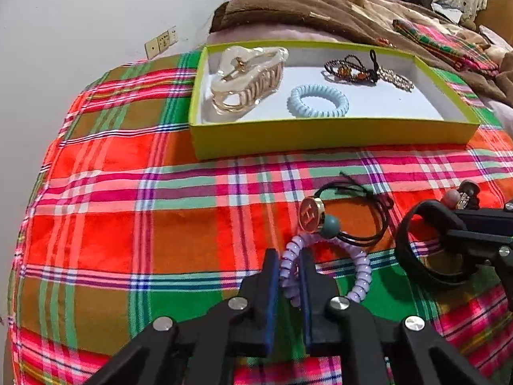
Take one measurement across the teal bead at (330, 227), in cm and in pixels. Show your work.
Physical size ≈ 1.3 cm
Opposite edges: (327, 239), (334, 216)
Size in the image = √((334 - 327)² + (239 - 216)²) = 24 px
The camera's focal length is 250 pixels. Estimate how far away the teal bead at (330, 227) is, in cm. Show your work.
Depth = focal length × physical size / size in the image = 250 × 1.3 / 24 = 13.5 cm
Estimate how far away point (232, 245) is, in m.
0.138
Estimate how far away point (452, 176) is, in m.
0.186
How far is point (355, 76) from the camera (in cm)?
24.7
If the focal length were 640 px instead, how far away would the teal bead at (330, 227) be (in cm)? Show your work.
Depth = focal length × physical size / size in the image = 640 × 1.3 / 24 = 34.7 cm
